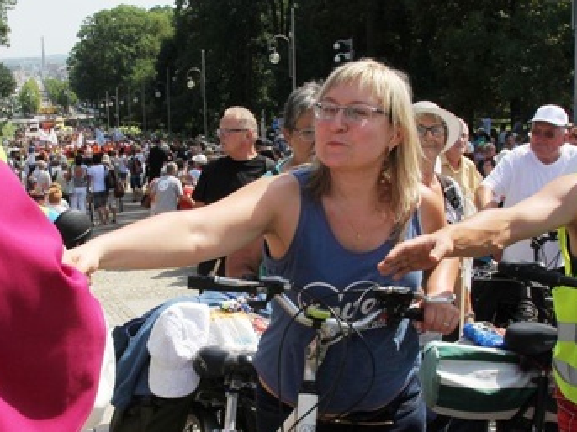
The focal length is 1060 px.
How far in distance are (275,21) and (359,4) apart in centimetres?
939

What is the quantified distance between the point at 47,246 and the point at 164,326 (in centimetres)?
232

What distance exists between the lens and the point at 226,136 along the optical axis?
23.8 ft

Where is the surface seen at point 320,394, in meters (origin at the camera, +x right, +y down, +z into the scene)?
(0.09, 0.52, 3.08)

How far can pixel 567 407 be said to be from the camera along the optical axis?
371cm

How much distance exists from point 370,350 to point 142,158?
3701 centimetres

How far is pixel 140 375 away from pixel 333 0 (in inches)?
1860

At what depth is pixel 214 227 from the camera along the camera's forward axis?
2887mm

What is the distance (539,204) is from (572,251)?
0.27 metres

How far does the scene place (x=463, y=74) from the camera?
3738 centimetres

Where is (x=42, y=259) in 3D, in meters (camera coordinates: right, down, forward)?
(-0.36, 0.06, 1.55)

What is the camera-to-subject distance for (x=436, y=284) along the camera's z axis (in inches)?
134

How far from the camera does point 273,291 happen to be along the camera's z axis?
2.86m

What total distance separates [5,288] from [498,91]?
109 ft

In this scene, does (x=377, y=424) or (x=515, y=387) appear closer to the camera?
(x=377, y=424)

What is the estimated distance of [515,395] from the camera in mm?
4056

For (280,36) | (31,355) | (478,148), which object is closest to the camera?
(31,355)

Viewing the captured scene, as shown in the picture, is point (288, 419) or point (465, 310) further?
point (465, 310)

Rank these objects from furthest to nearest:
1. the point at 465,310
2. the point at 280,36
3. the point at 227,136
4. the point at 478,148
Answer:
the point at 280,36 → the point at 478,148 → the point at 227,136 → the point at 465,310

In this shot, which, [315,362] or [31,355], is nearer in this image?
[31,355]

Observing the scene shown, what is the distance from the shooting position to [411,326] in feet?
10.7

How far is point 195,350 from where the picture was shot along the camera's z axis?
3.86m

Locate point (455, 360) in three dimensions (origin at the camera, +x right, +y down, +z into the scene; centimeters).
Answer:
(63, 55, 405)
